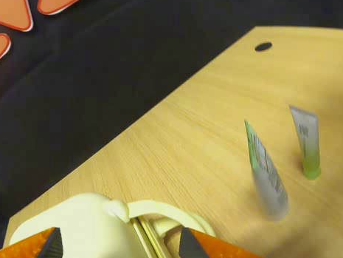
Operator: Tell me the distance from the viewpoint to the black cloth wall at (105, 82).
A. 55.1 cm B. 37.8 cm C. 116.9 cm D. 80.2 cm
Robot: A
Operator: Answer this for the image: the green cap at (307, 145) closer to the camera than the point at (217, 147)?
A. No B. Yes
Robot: B
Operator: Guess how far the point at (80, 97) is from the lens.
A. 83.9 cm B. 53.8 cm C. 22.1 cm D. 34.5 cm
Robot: B
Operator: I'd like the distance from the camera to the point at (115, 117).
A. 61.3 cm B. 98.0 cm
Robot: A
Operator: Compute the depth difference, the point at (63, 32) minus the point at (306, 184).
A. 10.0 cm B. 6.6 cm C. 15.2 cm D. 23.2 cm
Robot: C
